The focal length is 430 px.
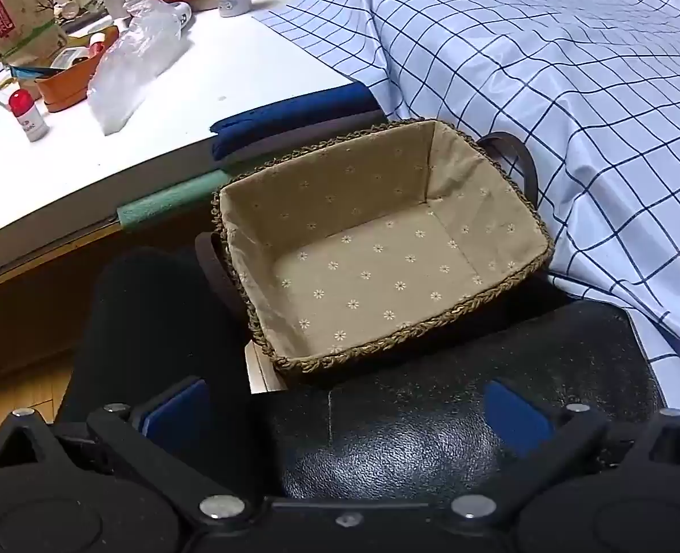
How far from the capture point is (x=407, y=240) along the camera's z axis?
1.362ft

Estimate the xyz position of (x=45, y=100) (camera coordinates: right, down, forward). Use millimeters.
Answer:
(-480, -286, 531)

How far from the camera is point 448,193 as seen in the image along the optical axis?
0.399 m

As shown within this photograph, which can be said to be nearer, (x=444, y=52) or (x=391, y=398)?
(x=391, y=398)

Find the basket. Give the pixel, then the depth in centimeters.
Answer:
(380, 241), 41.6 centimeters

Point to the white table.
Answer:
(209, 80)

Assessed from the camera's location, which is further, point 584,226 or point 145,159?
point 145,159

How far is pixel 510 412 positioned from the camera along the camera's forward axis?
0.113 meters

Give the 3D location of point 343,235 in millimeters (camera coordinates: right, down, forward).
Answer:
(4, -41, 422)

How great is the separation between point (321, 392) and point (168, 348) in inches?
3.72

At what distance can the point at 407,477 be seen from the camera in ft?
0.638

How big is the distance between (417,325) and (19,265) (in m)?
0.516

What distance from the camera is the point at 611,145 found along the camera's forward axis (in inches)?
10.59

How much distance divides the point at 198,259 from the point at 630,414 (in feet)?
0.910

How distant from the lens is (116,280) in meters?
0.221

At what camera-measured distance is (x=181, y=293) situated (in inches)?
9.48

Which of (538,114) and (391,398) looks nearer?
(391,398)

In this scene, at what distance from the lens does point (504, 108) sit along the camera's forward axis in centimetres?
33.9

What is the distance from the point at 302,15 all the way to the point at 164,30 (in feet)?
0.735
